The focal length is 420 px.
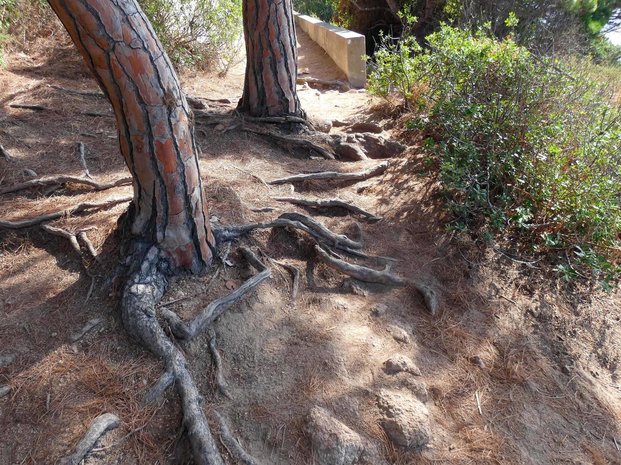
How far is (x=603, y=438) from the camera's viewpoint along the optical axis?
2.96 m

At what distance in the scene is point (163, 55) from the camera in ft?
8.23

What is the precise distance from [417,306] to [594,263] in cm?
155

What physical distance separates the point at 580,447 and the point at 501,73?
3.99 m

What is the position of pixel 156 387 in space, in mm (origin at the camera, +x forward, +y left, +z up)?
(2423, 905, -913)

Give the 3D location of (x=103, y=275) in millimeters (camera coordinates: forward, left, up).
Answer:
(3027, 1526, -317)

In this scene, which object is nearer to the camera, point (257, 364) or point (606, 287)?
point (257, 364)

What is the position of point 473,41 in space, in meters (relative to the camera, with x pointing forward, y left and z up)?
(5.87, -2.25, 2.66)

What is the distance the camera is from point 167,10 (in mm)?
7654

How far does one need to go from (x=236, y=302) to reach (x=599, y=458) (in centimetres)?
265

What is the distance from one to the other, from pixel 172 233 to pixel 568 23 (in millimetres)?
12613

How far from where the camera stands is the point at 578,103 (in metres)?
4.58

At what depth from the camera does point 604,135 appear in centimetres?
390

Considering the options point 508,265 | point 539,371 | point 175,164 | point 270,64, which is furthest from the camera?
point 270,64

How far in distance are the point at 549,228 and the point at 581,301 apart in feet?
2.33

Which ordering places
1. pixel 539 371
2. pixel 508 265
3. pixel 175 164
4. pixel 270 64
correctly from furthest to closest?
pixel 270 64 > pixel 508 265 > pixel 539 371 > pixel 175 164

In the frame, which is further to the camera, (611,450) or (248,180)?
(248,180)

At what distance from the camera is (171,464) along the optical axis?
7.24 feet

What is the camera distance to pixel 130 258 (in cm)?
299

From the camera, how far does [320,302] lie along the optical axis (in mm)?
3326

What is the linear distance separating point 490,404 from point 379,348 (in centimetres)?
82

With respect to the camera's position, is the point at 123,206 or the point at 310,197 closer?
the point at 123,206

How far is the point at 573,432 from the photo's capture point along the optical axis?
2.94 meters
